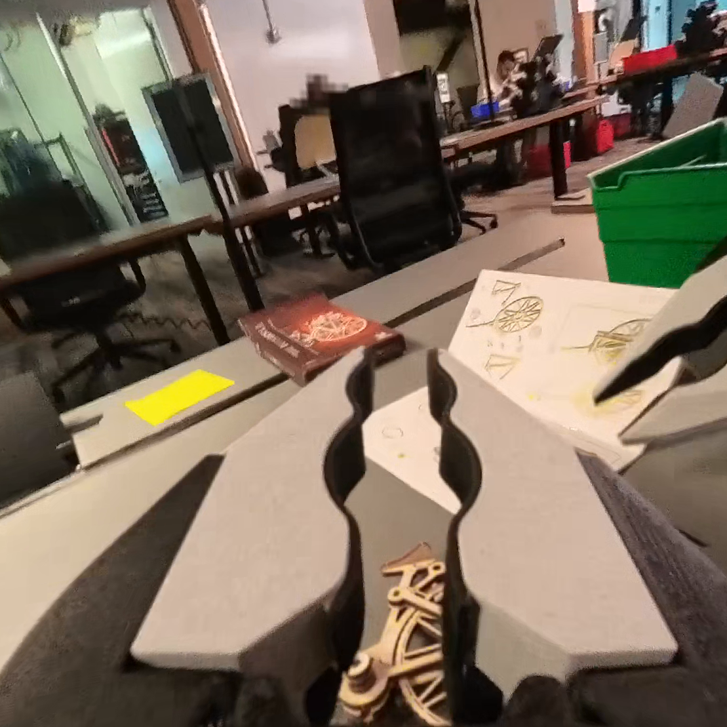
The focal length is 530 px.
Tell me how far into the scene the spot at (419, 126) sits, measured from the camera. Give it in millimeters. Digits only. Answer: 2143
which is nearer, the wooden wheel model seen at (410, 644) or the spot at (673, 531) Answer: spot at (673, 531)
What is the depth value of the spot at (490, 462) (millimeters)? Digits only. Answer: 92
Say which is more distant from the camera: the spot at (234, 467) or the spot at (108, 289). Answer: spot at (108, 289)
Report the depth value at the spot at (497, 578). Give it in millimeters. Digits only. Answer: 70
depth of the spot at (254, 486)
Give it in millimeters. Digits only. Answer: 89
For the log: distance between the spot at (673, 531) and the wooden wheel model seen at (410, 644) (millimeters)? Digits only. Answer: 134
